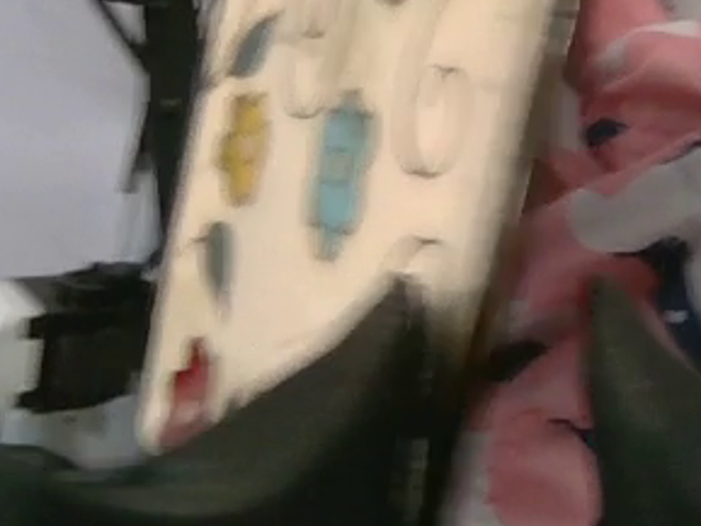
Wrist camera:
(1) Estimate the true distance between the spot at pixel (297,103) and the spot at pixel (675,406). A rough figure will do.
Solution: About 16 cm apart.
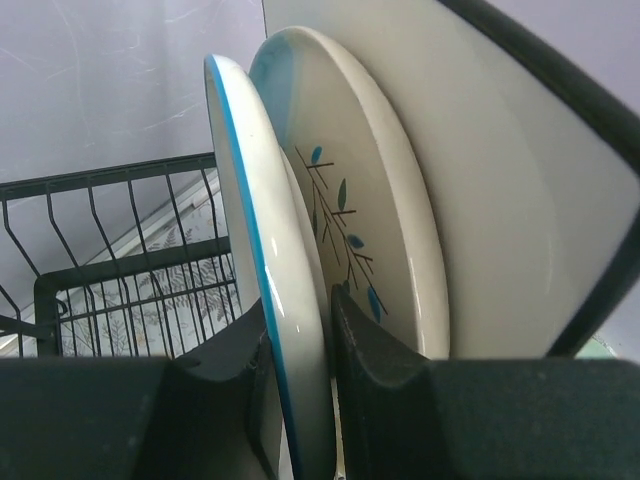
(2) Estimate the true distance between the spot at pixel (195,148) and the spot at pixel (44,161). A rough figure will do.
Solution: About 19 cm apart.
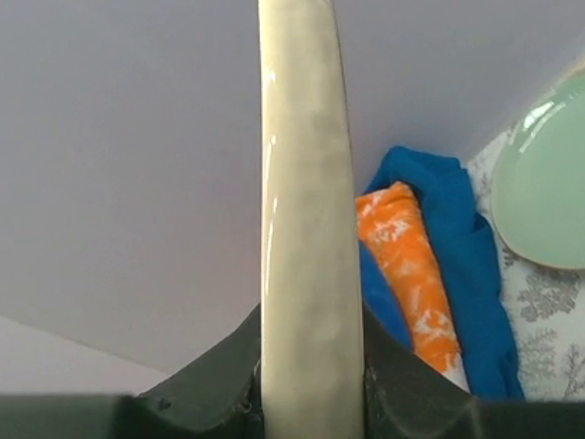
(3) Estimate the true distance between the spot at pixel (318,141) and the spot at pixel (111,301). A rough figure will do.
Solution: About 66 cm apart.
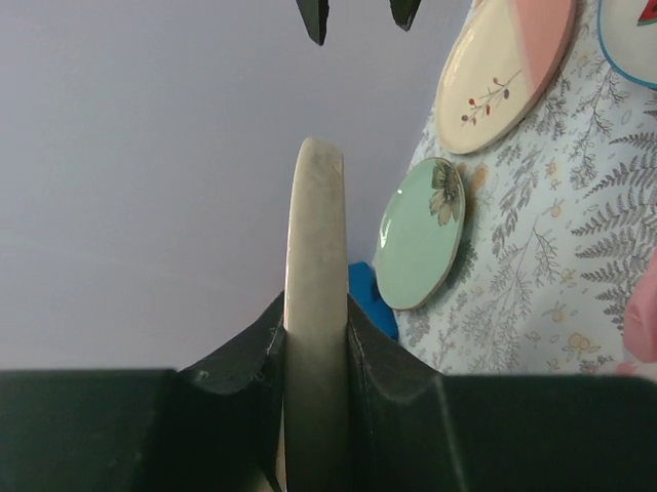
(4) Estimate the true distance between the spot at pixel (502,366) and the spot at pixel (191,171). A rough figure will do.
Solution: About 48 cm apart.
